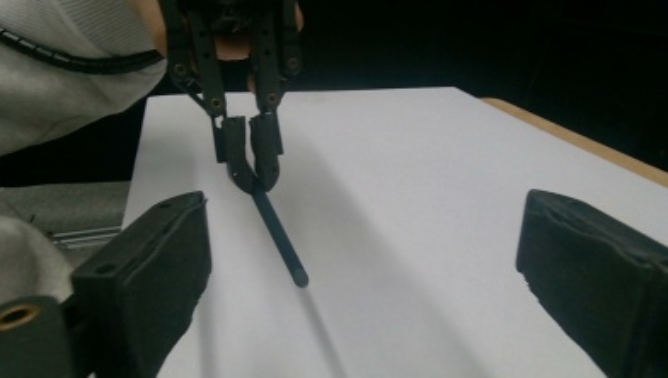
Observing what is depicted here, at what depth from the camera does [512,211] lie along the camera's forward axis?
31.7cm

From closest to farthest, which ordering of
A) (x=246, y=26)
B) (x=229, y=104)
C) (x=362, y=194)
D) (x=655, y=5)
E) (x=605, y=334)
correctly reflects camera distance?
(x=605, y=334) → (x=246, y=26) → (x=362, y=194) → (x=229, y=104) → (x=655, y=5)

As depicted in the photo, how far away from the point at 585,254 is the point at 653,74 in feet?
5.324

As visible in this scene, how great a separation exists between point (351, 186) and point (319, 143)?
92 millimetres

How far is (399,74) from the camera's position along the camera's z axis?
4.299 feet

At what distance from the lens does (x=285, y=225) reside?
275 mm

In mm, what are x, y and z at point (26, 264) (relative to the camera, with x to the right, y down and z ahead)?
(-210, 52, 250)

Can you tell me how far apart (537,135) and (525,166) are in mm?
114

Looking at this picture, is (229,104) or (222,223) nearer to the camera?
(222,223)

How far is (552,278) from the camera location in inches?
3.20

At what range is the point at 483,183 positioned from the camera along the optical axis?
1.173 feet

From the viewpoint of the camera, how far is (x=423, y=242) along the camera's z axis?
0.271 metres

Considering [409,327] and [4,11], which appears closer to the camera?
[409,327]

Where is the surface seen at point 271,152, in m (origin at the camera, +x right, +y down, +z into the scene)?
(-0.033, -0.019, 0.193)

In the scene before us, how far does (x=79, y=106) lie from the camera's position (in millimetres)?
281

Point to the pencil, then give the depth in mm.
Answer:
(280,239), 156 mm

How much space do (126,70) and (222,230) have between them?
5.30 inches

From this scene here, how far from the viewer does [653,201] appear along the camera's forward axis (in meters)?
0.352
